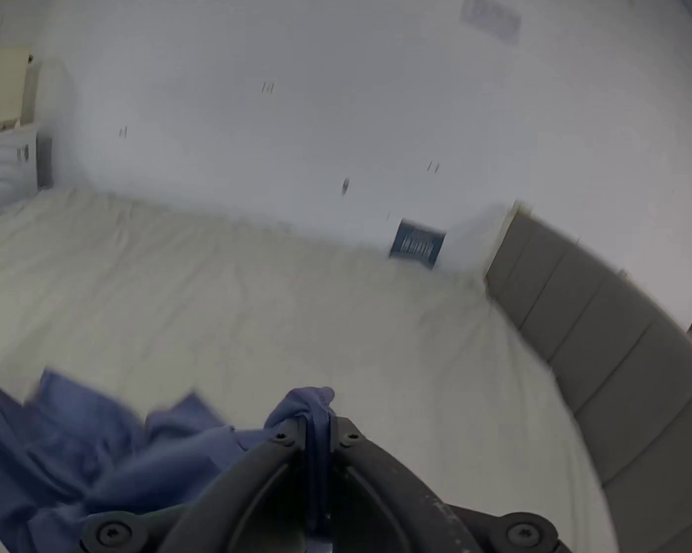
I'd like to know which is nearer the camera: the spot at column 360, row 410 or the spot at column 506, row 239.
The spot at column 360, row 410.
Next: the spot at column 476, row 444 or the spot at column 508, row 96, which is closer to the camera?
The spot at column 476, row 444.
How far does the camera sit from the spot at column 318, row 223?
99.3 centimetres.
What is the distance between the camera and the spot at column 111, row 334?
32.4 centimetres.
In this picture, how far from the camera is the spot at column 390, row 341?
51.2 centimetres.
